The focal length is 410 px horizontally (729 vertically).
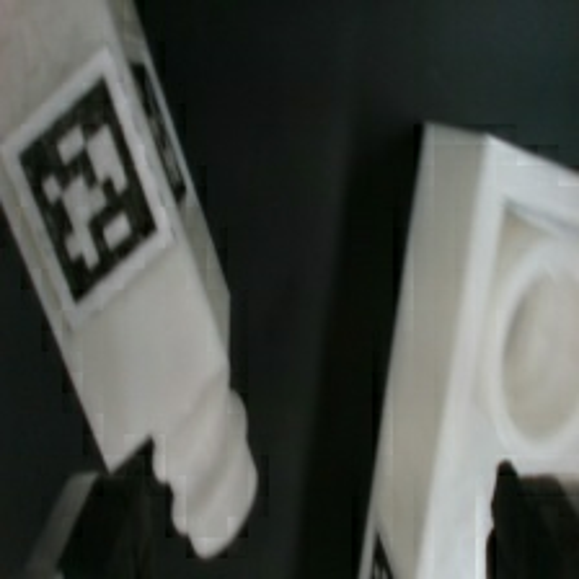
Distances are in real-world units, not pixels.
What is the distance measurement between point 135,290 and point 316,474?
0.224ft

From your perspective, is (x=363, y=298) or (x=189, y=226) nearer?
(x=189, y=226)

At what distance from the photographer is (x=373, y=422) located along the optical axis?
13.0 cm

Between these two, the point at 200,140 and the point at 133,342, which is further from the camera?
the point at 200,140

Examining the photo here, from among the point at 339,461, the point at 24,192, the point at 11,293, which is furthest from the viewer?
the point at 339,461

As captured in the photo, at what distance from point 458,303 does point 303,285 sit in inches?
1.70

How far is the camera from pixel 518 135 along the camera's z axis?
124 mm

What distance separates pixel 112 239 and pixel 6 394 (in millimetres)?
56

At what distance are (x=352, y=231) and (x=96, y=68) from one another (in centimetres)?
7.1

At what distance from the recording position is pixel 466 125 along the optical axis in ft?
0.398

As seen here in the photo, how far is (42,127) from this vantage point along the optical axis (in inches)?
3.15

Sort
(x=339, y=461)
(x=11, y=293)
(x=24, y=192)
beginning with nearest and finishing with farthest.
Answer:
1. (x=24, y=192)
2. (x=11, y=293)
3. (x=339, y=461)

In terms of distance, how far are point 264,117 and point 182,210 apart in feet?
0.100

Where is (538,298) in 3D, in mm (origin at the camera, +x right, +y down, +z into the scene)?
(70, 2, 116)

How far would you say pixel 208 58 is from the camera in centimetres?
10.9

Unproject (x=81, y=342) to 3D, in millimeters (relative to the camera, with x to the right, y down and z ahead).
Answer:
(-45, 7, 87)

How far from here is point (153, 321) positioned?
0.088 m

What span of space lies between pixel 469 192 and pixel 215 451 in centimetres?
7.0

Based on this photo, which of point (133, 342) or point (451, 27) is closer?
point (133, 342)

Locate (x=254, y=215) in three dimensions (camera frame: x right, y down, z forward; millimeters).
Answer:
(-11, -11, 117)

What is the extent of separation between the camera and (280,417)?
0.126 metres

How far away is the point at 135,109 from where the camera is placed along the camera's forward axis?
0.083 m

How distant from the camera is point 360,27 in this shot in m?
0.114
